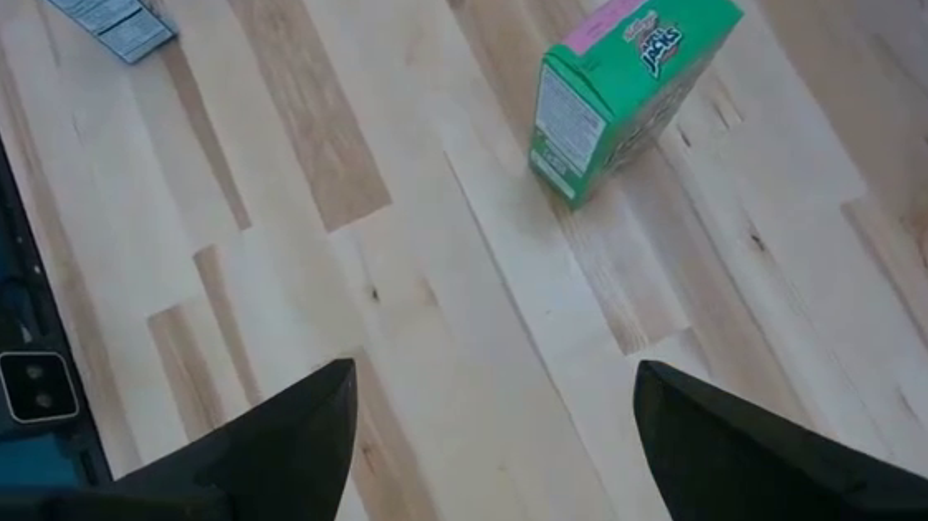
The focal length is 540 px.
Prompt: gripper to the green cereal box at [621, 71] move?? left right up down fwd back
Response: 5.7 centimeters right, 6.4 centimeters up and 13.4 centimeters forward.

